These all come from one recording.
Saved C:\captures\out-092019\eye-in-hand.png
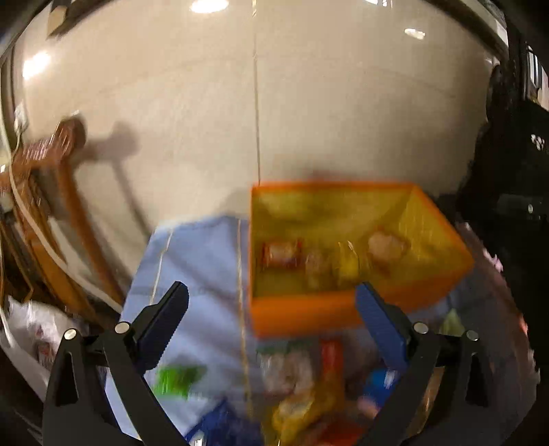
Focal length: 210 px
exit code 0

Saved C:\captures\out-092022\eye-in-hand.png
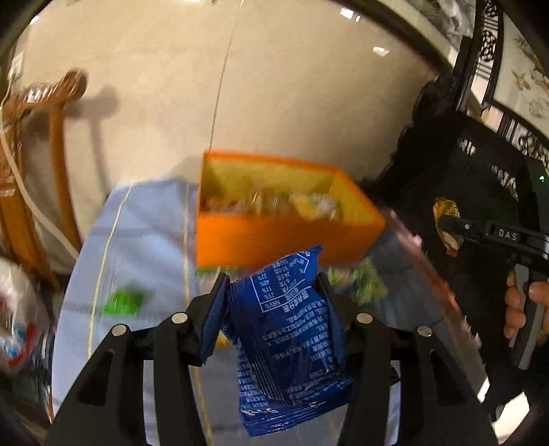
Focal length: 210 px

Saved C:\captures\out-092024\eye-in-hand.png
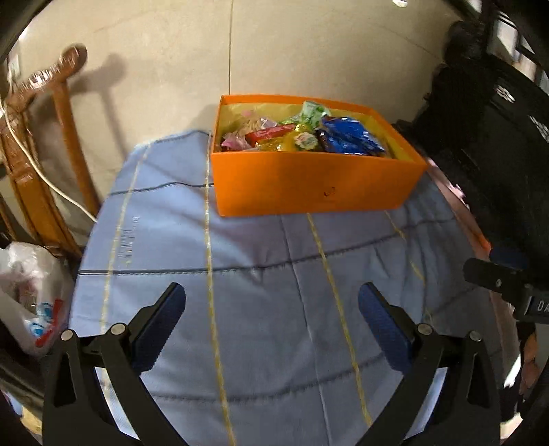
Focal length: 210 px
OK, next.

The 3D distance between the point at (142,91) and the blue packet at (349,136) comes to 0.413 m.
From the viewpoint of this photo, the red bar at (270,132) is 0.305 m away.
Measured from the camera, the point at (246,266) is 0.262 m away.
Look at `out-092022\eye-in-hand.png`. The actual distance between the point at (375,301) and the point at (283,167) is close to 0.347 m.
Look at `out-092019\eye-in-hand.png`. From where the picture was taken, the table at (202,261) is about 0.362 m away.
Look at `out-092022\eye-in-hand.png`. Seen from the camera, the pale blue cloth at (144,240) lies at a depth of 0.327 m.
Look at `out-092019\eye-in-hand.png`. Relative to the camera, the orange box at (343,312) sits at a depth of 0.210 m.
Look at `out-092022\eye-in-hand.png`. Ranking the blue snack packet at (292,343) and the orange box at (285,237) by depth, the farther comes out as the orange box.
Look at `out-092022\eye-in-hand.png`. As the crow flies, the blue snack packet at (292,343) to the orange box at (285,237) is 0.227 m.
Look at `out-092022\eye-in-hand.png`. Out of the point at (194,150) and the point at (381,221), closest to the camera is the point at (381,221).
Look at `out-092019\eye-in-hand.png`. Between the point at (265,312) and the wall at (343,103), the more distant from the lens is the wall at (343,103).
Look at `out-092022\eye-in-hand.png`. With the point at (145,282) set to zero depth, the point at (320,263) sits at 0.116 m.
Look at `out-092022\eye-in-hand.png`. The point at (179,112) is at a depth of 0.371 m.
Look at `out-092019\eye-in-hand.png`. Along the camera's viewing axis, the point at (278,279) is 0.336 m out.
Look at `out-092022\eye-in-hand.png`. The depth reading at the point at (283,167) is 0.468 m.
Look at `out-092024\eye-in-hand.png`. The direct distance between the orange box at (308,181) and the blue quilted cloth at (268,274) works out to 0.124 m.
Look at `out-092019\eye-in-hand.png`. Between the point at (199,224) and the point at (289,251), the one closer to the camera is the point at (289,251).
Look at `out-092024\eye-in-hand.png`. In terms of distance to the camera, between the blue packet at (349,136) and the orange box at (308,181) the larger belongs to the blue packet.
